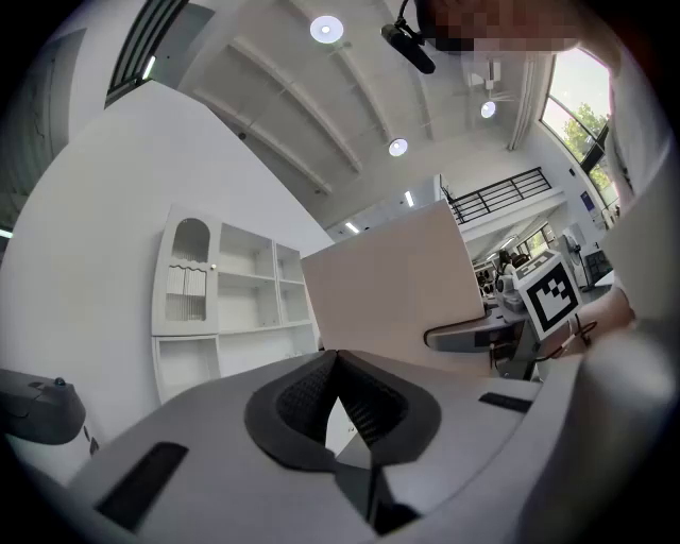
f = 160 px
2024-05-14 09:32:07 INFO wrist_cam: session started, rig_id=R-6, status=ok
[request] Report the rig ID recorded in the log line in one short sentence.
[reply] The recorded rig ID is R-6.
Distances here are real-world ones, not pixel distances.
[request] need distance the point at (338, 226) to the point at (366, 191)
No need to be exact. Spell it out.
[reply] One hundred fifty-eight centimetres.
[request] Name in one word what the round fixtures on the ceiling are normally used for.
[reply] Lighting
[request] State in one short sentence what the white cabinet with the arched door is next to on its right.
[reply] The white cabinet is next to a large, pale, flat panel.
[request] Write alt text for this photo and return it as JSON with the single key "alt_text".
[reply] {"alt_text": "Fisheye view past a dark gripper toward a white cabinet and a pale panel in a bright, high-ceilinged room."}
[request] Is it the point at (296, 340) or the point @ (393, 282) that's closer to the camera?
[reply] The point @ (393, 282).
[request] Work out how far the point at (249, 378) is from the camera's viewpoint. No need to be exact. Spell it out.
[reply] Seven centimetres.
